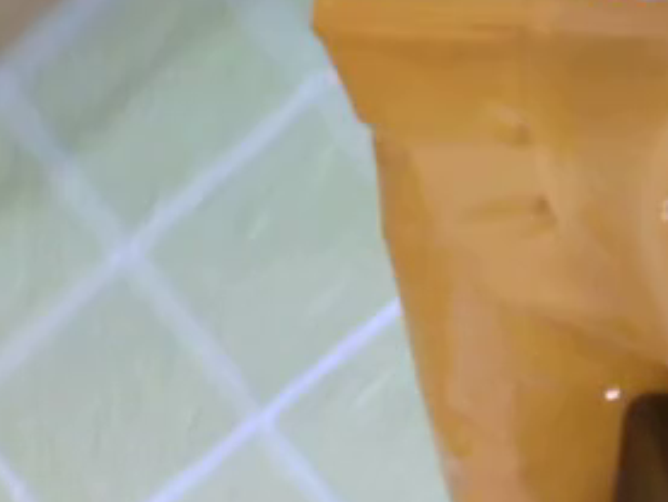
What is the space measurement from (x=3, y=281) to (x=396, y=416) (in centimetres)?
8.0

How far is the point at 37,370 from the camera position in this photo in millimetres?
285

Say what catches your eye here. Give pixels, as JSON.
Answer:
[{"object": "snack", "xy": [628, 269]}]

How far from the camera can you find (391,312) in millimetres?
271

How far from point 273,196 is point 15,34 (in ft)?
0.187

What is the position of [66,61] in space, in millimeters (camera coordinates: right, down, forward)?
(-51, -36, 272)

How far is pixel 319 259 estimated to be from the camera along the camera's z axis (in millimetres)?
272

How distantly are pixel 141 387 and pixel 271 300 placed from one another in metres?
0.031

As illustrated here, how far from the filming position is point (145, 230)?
276mm

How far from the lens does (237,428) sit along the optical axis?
280 millimetres

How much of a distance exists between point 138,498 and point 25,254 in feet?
0.171

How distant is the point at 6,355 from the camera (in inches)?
11.22

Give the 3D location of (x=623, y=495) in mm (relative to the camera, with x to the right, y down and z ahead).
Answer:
(22, 18, 115)

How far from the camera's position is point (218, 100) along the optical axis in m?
0.269

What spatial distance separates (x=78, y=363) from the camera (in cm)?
28.3
